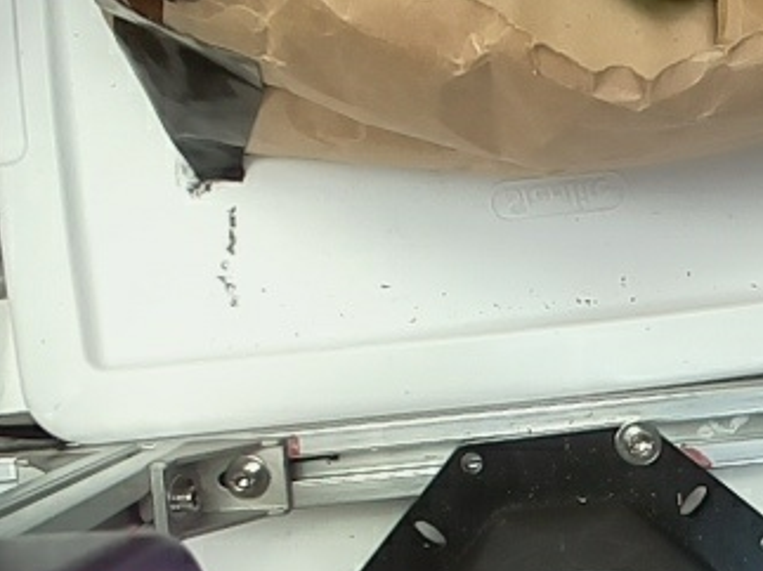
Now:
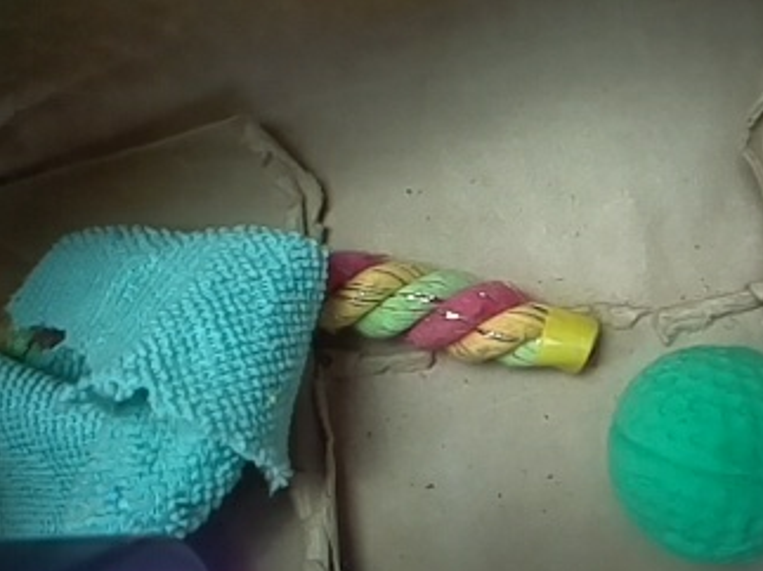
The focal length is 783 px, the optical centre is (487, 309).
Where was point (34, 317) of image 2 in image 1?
out of view
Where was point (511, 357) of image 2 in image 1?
out of view
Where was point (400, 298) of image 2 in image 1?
out of view
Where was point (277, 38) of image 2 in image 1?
out of view
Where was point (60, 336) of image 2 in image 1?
out of view
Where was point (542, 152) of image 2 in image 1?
out of view
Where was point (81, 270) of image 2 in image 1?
out of view
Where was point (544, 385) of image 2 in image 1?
out of view
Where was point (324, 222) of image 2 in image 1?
out of view
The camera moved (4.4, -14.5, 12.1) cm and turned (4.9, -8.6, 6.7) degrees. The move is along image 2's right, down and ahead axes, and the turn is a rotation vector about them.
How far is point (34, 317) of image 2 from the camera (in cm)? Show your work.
Same point in image 1: out of view, so can't triangulate
Estimated depth ≈ 15.9 cm
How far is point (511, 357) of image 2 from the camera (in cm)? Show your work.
Same point in image 1: out of view, so can't triangulate
Estimated depth ≈ 16.3 cm
